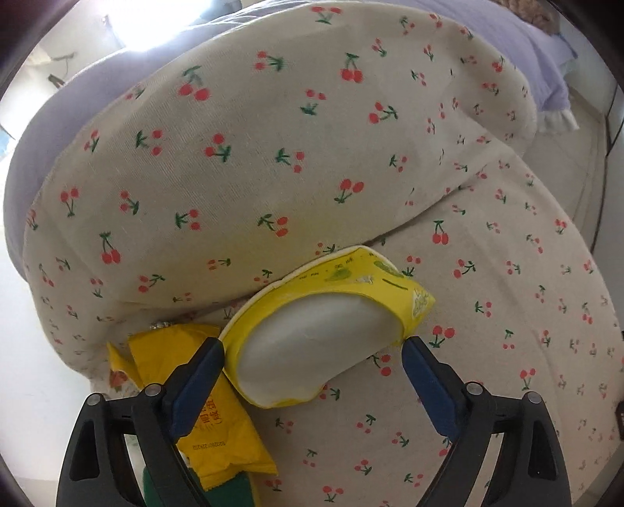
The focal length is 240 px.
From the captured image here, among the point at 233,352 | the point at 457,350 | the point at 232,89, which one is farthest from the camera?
the point at 457,350

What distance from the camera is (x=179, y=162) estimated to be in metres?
0.082

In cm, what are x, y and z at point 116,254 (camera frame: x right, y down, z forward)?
(-10.1, -1.0, 9.2)

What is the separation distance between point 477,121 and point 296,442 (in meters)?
0.307

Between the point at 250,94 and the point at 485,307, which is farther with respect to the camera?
the point at 485,307

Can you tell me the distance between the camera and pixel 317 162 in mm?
106

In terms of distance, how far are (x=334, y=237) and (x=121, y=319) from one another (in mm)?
158

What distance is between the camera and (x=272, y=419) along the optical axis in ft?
0.470

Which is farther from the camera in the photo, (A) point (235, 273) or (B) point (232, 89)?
(A) point (235, 273)

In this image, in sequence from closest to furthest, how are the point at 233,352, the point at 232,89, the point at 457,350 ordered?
the point at 232,89
the point at 233,352
the point at 457,350

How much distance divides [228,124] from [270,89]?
2.4cm

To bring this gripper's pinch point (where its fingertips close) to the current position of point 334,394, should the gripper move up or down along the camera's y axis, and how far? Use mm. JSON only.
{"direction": "down", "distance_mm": 40}

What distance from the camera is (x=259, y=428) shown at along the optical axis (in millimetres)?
143

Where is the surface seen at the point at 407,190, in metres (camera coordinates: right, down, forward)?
(0.058, -0.053, 0.136)

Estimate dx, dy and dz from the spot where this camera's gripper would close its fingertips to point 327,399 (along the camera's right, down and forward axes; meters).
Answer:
(0.008, 0.044, 0.011)

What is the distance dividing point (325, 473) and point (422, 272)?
0.152 metres

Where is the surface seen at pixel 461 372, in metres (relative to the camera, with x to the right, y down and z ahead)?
(0.093, 0.062, 0.121)

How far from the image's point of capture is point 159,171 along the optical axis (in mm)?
81

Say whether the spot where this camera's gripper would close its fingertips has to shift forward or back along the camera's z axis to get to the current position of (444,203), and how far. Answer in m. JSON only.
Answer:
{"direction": "forward", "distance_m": 0.023}

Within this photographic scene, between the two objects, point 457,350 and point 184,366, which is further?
point 457,350

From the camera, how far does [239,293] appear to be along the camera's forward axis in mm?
154

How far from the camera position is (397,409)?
126 millimetres

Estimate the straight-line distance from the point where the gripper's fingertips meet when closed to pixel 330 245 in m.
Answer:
0.056

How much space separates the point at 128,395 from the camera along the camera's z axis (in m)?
0.173

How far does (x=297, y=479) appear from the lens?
0.404ft

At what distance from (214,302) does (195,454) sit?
109 mm

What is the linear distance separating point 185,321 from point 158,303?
0.151ft
